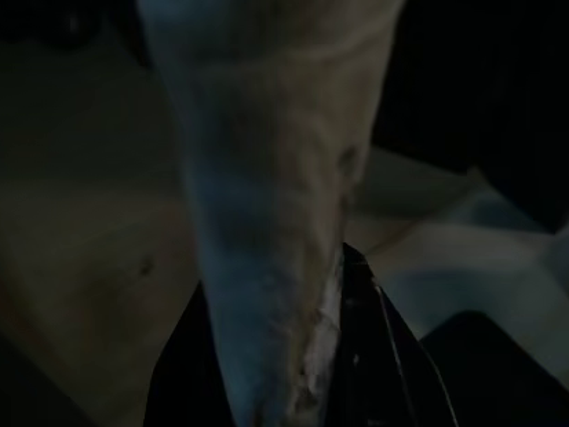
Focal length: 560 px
From where the picture was taken, pixel [544, 289] is about 0.871 m away.
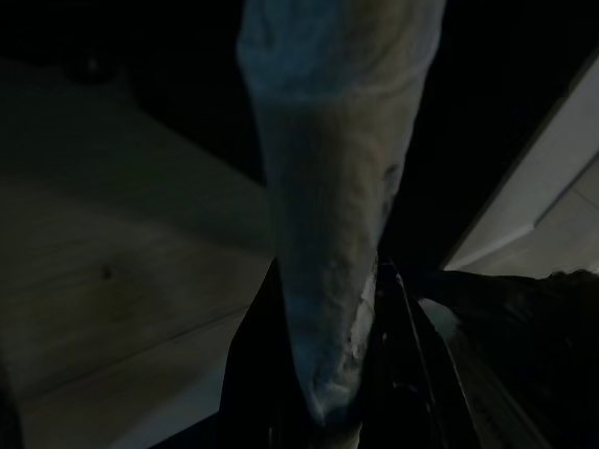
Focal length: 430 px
From where the picture was taken, pixel [177, 316] is about 0.839 m away.
